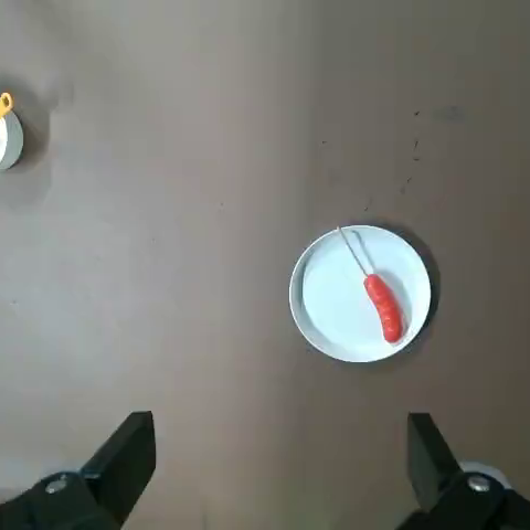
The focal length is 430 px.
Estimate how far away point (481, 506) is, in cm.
8.8
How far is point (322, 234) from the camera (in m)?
0.566
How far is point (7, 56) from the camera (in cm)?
56.3
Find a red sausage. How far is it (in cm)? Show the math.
Location: (378, 289)
Edges: (373, 274), (398, 339)
Span in pixels = sqrt((398 - 373)^2 + (339 - 274)^2) = 70 px
Actual span: about 9.2 cm
Depth = focal length * actual span / span in pixels = 430 * 9.2 / 70 = 56.5 cm
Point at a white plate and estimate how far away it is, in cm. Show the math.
Location: (334, 311)
Edges: (289, 293), (430, 293)
Span in pixels = 430 - 289 = 141 px
Actual span: about 18.3 cm
Depth = focal length * actual span / span in pixels = 430 * 18.3 / 141 = 55.8 cm
